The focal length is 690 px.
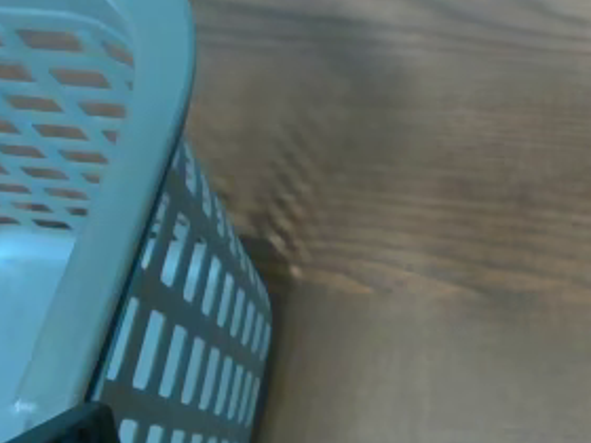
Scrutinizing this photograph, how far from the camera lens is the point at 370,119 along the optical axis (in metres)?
0.510

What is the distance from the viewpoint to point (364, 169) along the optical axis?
49.6 centimetres

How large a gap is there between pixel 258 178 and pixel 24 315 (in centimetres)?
17.6

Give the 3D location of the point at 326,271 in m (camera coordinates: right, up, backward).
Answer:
(0.022, -0.034, -0.475)

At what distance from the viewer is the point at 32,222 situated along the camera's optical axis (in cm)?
48.5

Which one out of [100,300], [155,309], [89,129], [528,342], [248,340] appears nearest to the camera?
[100,300]

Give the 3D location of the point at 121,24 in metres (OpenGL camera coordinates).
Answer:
(-0.053, 0.062, -0.229)

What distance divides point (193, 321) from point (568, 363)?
9.52 inches

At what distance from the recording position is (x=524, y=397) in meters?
0.409

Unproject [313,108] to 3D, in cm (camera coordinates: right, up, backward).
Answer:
(1.5, 8.5, -52.6)

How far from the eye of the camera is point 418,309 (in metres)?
0.447

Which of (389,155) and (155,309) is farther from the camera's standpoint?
(389,155)

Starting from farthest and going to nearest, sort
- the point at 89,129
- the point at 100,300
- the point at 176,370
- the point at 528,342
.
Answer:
1. the point at 528,342
2. the point at 89,129
3. the point at 176,370
4. the point at 100,300

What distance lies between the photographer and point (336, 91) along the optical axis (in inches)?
20.72

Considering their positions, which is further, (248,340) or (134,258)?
(248,340)

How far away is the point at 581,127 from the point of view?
1.522 feet

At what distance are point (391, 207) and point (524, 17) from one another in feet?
0.619

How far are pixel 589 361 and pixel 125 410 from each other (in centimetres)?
28.6

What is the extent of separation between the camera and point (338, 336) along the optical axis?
45.5 centimetres

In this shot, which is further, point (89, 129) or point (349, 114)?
point (349, 114)

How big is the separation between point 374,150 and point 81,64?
0.255 meters

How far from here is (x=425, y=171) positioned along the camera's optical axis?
483 millimetres

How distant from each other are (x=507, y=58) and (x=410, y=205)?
0.463 feet
